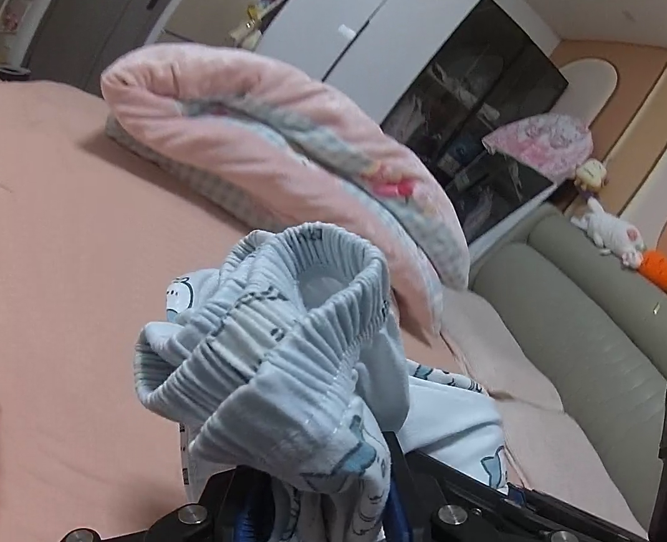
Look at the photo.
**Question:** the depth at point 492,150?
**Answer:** 2254 millimetres.

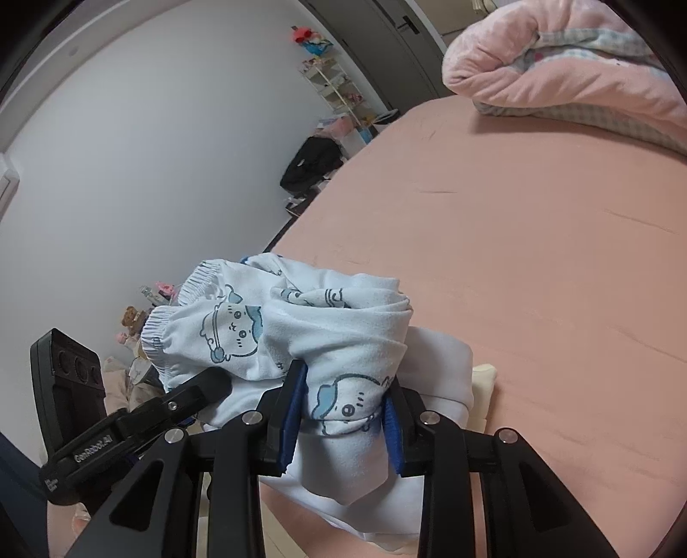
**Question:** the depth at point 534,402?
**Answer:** 208 millimetres.

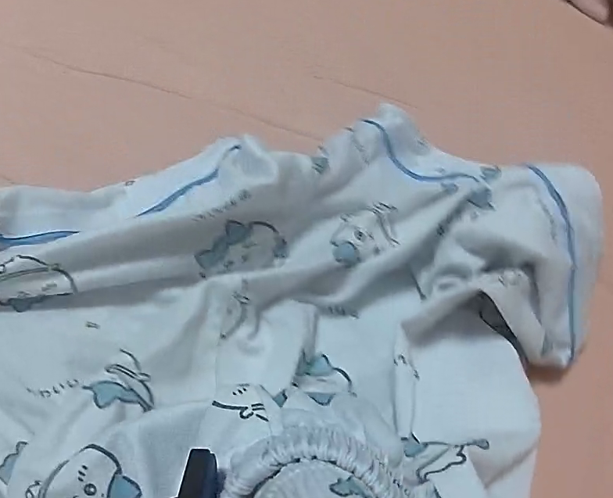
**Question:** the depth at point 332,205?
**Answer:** 225 millimetres.

